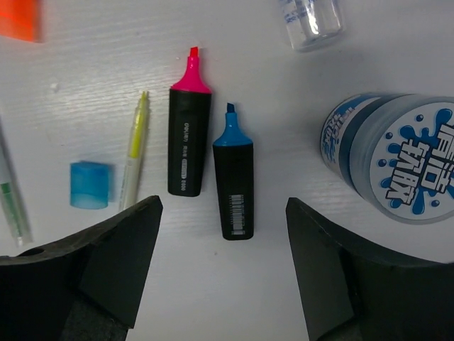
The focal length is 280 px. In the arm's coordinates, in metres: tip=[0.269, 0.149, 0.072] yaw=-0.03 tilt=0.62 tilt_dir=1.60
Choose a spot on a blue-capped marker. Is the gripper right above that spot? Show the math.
Blue-capped marker: at (234, 148)
Where the gripper would land: (227, 180)
Offset right in the picture ≈ 0.004 m
Offset up in the picture ≈ 0.023 m
Picture right, in the arm's axes = (cos(yaw), sin(yaw)) = (cos(-0.03), sin(-0.03)) = (1.000, -0.030)
Picture up, in the arm's axes = (-sin(yaw), cos(yaw)) = (0.030, 1.000)
Move = offset right × picture right + offset up × picture up = 0.004 × (1.000, -0.030) + 0.023 × (0.030, 1.000) = (0.005, 0.023) m
Target = tip + move = (0.269, 0.149) + (0.005, 0.023) = (0.274, 0.172) m
Length of the move = √(0.005² + 0.023²) = 0.024 m
Lined up (within 0.02 m)? 0.024 ≥ 0.02, so no
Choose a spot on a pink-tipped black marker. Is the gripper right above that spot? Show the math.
Pink-tipped black marker: at (189, 108)
Where the gripper would land: (227, 180)
Offset right in the picture ≈ -0.023 m
Offset up in the picture ≈ 0.049 m
Picture right, in the arm's axes = (cos(yaw), sin(yaw)) = (cos(-0.03), sin(-0.03)) = (1.000, -0.030)
Picture up, in the arm's axes = (-sin(yaw), cos(yaw)) = (0.030, 1.000)
Move = offset right × picture right + offset up × picture up = -0.023 × (1.000, -0.030) + 0.049 × (0.030, 1.000) = (-0.022, 0.050) m
Target = tip + move = (0.269, 0.149) + (-0.022, 0.050) = (0.247, 0.199) m
Length of the move = √((-0.022)² + 0.050²) = 0.055 m
Lined up (within 0.02 m)? 0.055 ≥ 0.02, so no
